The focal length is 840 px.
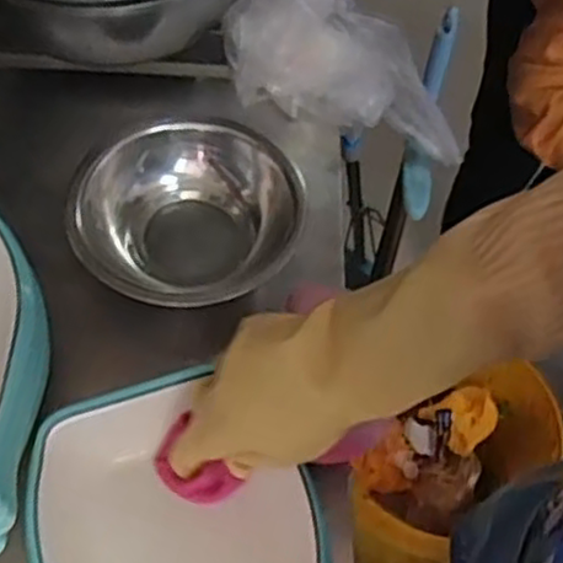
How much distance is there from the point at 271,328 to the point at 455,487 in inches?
27.57

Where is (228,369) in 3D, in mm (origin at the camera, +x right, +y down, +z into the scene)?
(-31, 51, 488)

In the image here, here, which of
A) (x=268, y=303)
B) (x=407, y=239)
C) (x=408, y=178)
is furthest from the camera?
(x=407, y=239)

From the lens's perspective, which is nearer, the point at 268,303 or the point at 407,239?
the point at 268,303

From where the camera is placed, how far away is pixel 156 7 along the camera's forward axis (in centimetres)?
66.3

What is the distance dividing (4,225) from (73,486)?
7.25 inches

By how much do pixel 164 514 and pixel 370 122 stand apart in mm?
377

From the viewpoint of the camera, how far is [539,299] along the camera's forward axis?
16.33 inches

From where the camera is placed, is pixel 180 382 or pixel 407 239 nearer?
pixel 180 382

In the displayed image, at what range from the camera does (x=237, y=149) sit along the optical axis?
679mm

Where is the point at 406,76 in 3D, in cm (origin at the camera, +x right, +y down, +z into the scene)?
(11.4, -18.7, 76.9)

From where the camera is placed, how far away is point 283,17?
687 millimetres

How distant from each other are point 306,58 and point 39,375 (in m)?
0.364

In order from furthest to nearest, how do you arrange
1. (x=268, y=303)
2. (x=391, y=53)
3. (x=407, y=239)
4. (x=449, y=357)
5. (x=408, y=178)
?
(x=407, y=239), (x=408, y=178), (x=391, y=53), (x=268, y=303), (x=449, y=357)

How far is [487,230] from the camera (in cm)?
42.9

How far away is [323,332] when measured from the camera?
0.455 meters

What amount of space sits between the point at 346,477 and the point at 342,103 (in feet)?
1.085

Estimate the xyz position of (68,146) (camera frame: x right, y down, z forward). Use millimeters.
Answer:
(-188, -119, 754)

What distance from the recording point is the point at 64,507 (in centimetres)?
52.3

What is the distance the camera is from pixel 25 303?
57.4 centimetres

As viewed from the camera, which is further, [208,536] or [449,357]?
[208,536]

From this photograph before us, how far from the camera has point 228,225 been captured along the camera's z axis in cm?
67.4

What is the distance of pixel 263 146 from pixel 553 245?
0.992ft
